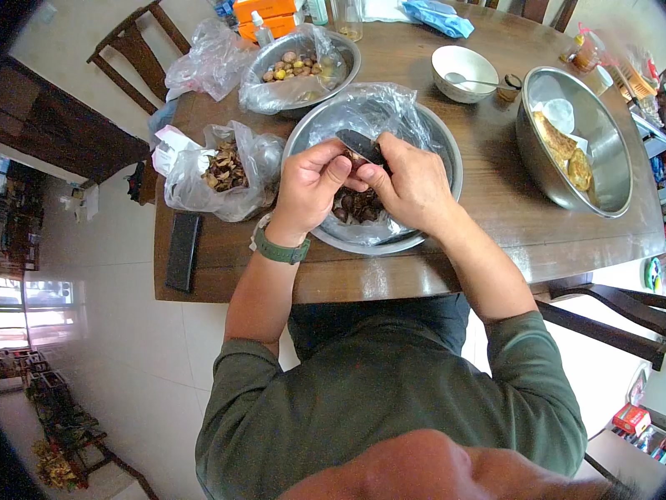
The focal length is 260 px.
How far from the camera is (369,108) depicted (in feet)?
1.232

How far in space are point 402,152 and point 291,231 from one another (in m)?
0.149

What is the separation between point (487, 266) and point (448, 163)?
161 mm

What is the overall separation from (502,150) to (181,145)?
0.638m

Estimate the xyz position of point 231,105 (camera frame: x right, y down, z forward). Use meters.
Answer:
(-0.252, -0.348, 0.514)

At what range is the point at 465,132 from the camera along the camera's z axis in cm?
40.2

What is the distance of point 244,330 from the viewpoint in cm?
36.8

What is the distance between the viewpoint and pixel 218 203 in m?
0.351

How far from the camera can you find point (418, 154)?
0.801 ft

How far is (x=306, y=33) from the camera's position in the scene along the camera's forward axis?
15.27 inches

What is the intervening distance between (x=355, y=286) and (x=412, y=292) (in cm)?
9.8

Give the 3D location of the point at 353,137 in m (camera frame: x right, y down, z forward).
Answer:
(0.018, -0.106, 0.226)

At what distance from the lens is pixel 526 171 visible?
1.222ft

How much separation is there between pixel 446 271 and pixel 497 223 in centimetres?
13.0

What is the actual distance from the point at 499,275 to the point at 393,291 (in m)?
0.174

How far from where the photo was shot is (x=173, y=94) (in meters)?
0.517

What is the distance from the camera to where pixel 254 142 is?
36.9 cm

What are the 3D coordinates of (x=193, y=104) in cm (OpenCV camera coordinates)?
(-38.3, -38.6, 53.2)
